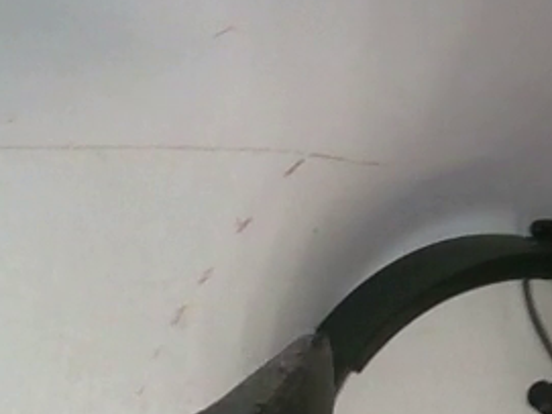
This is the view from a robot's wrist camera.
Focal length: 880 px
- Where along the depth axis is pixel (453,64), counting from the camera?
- 24.7 cm
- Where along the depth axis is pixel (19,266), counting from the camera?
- 20.5 cm
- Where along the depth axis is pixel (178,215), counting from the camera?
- 21.9 cm
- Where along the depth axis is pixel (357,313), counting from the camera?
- 23.0 cm
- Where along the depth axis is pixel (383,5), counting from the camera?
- 23.4 cm
